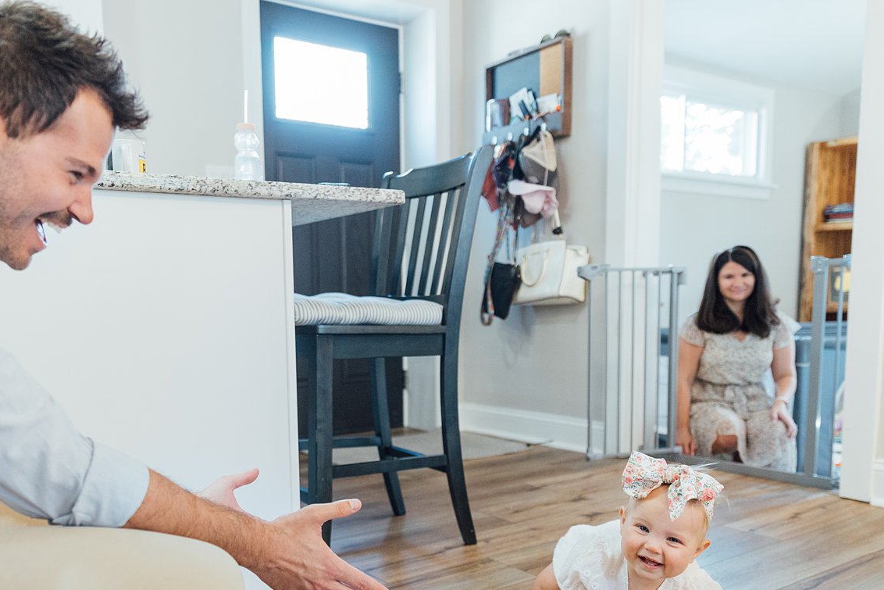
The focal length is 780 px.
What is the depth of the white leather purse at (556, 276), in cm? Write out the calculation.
Edges: (517, 258), (589, 258)
Real size ≈ 29.4 cm
Size in pixels = 589 - 517 = 72 px
Depth = focal length · real size / size in pixels = 780 · 29.4 / 72 = 318.5 cm
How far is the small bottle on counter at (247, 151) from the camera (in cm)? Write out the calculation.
Edges: (248, 122), (249, 180)
Real size ≈ 13.6 cm
Size in pixels = √((249 - 248)² + (180 - 122)²) = 58 px
Depth = focal length · real size / size in pixels = 780 · 13.6 / 58 = 182.9 cm
